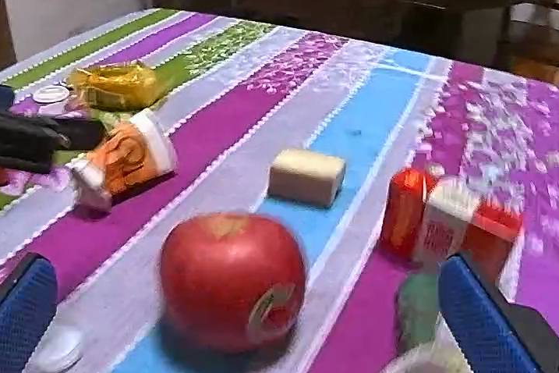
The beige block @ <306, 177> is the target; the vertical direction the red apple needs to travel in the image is up.
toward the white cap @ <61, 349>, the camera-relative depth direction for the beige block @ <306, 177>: closer
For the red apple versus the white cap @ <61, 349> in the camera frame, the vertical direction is up.
